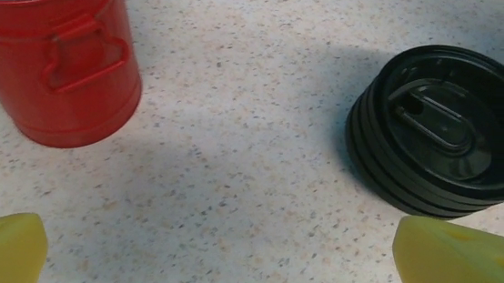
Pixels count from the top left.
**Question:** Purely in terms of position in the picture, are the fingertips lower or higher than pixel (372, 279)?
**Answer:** The fingertips are higher in the picture.

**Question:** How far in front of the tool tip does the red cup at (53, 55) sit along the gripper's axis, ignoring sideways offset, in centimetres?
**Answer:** That'd be 8.6 cm.

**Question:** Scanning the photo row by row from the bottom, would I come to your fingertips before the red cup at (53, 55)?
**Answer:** Yes.

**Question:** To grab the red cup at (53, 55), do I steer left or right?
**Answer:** For the red cup at (53, 55), it's left.

